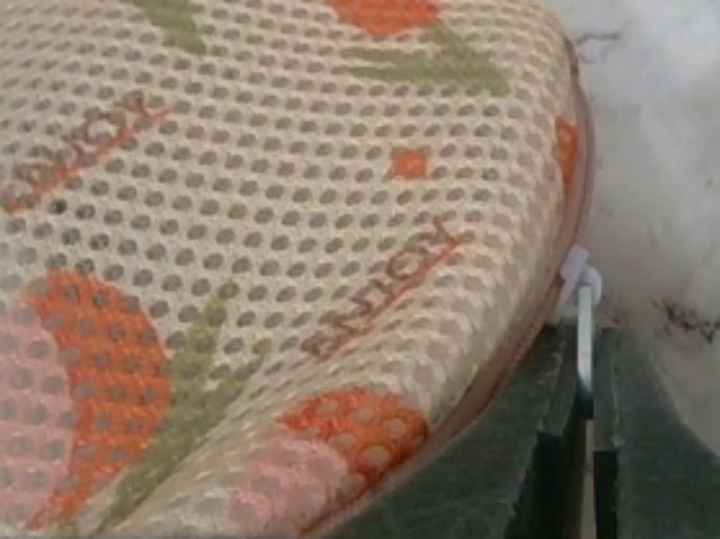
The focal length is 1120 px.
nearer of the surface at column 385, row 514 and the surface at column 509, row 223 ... The surface at column 385, row 514
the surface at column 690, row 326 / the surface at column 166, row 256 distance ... 12.7 cm
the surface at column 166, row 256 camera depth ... 14.0 cm
